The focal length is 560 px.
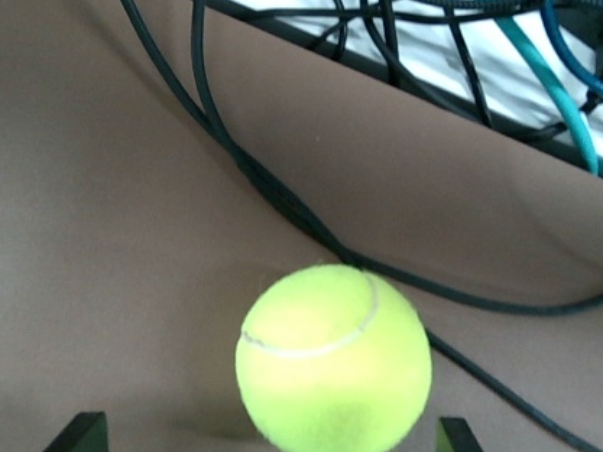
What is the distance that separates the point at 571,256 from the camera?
10.85 inches

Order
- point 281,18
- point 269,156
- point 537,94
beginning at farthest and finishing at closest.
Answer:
1. point 537,94
2. point 281,18
3. point 269,156

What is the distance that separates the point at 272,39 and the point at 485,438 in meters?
0.200

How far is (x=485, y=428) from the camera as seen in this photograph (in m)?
0.244

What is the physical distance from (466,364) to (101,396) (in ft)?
0.494

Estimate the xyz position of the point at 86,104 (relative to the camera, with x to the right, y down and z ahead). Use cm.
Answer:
(-8.4, -4.8, 22.0)

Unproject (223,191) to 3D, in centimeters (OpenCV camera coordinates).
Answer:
(-3.2, -1.4, 23.0)

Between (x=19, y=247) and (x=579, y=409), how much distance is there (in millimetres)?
253

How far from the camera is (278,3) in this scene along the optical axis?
0.263 meters

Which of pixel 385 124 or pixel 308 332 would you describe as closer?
pixel 308 332

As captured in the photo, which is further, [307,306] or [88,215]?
[88,215]

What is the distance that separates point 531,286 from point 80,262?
0.660ft

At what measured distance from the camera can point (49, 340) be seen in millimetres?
200

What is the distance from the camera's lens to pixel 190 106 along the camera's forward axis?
0.226 m

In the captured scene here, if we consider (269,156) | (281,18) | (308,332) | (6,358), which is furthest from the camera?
(281,18)

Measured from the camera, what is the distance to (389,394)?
6.38 inches

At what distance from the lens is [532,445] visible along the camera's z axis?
0.817ft

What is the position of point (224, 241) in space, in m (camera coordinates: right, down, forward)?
(-0.031, 0.006, 0.226)

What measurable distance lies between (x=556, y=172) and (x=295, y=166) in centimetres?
13.8

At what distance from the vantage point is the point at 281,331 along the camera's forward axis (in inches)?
6.45

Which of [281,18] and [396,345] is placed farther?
[281,18]

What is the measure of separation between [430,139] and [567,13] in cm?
12.1

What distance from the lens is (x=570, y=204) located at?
0.281 meters
